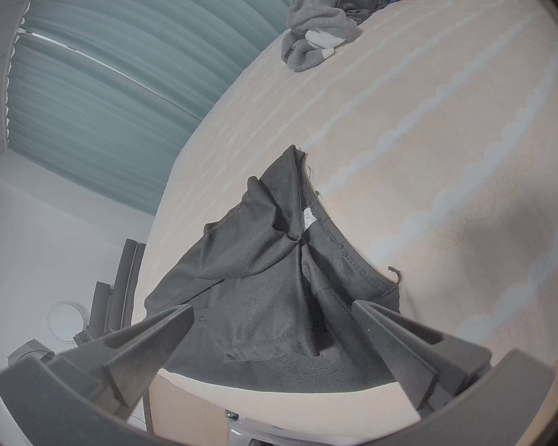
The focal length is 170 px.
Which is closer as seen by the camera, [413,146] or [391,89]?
[413,146]

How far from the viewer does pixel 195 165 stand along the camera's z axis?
59.7cm

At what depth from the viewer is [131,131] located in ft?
4.052

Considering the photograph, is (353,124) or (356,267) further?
(353,124)

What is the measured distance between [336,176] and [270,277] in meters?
0.117

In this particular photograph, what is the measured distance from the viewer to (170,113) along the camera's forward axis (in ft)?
4.019

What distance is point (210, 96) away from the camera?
3.898 feet

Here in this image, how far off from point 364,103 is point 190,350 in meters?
0.404

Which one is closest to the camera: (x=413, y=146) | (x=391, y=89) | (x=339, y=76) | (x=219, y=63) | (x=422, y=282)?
(x=422, y=282)

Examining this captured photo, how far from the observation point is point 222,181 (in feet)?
1.130

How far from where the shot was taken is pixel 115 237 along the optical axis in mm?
1725

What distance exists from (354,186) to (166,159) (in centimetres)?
203.7

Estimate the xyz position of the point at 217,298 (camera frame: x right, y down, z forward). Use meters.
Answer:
(-0.080, 0.100, 0.213)

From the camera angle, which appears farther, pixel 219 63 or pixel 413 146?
pixel 219 63

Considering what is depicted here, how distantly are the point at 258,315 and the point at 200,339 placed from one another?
0.422ft

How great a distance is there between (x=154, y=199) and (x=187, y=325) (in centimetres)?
254.8

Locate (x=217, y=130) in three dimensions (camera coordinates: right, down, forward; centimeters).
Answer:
(-22.0, -33.7, 56.9)

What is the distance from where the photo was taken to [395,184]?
12.3 cm

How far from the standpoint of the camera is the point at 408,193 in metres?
0.115

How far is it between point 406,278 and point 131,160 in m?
2.309

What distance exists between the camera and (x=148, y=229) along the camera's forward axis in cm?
212.4

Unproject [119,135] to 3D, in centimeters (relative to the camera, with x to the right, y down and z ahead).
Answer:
(-158.3, -87.6, 121.6)

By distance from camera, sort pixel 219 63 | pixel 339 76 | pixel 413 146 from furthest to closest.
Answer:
pixel 219 63
pixel 339 76
pixel 413 146
